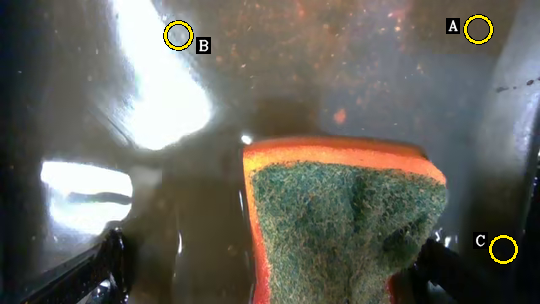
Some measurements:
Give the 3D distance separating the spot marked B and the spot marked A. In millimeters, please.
approx. 100 mm
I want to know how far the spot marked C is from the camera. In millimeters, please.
approx. 98 mm
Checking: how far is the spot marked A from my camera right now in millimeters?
approx. 91 mm
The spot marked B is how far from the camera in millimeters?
approx. 89 mm
